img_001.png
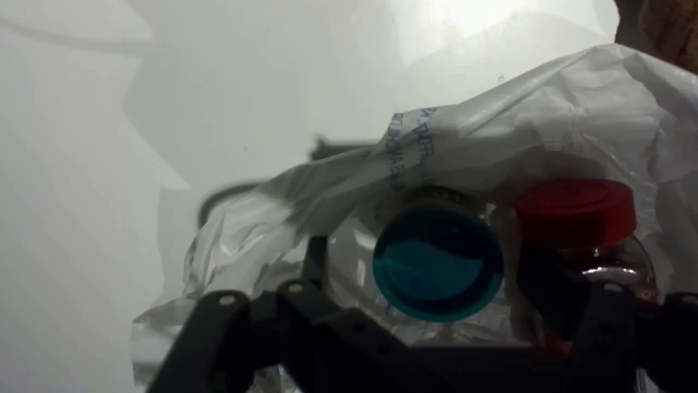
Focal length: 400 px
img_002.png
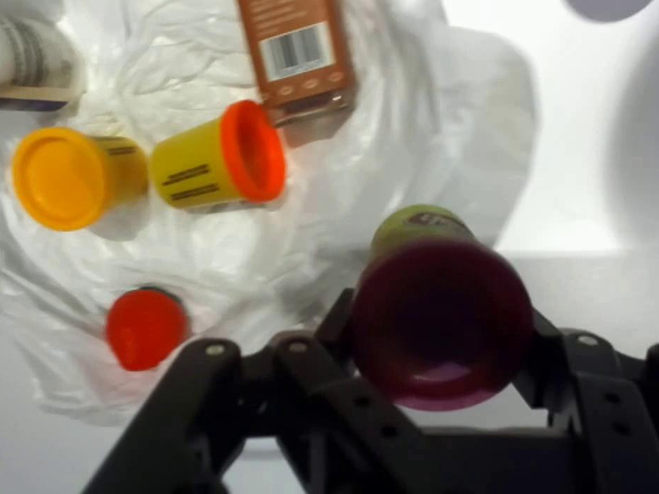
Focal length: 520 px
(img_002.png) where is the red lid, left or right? left
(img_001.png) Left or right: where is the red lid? right
